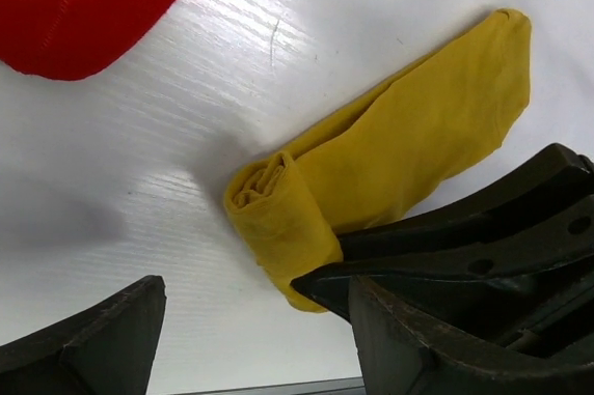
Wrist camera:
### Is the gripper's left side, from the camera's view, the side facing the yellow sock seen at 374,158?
no

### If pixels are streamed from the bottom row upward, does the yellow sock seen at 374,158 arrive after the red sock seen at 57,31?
no

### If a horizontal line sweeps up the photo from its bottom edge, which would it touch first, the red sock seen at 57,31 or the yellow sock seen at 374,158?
the yellow sock

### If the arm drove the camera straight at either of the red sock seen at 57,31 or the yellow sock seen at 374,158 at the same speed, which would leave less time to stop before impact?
the red sock

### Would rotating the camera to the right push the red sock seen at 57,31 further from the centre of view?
yes

